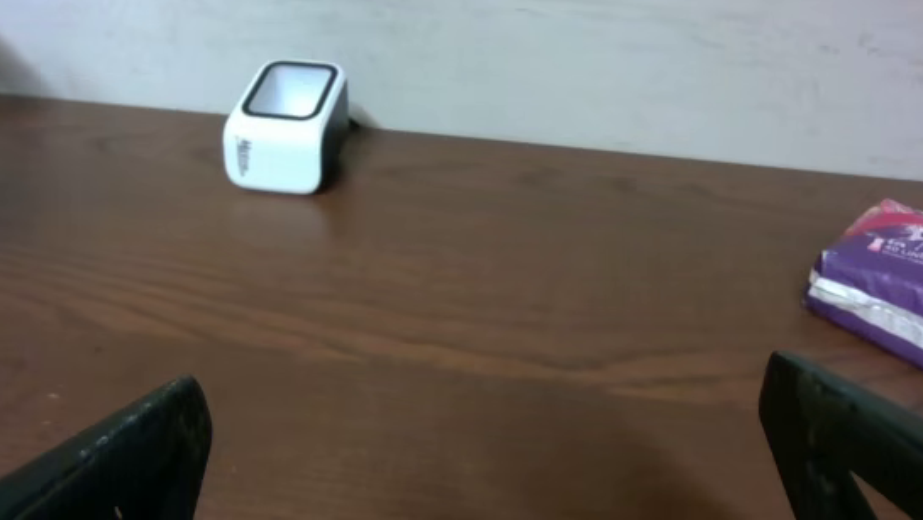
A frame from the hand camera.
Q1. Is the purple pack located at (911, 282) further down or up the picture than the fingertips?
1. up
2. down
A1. 1. up

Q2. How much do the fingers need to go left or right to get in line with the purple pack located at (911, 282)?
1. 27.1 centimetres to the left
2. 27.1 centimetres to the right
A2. 2. 27.1 centimetres to the right

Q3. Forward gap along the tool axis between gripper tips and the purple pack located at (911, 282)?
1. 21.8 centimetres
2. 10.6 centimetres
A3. 1. 21.8 centimetres

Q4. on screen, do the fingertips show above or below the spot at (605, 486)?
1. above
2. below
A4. 1. above

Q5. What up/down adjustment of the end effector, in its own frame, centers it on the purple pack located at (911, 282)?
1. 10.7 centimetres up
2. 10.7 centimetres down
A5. 2. 10.7 centimetres down

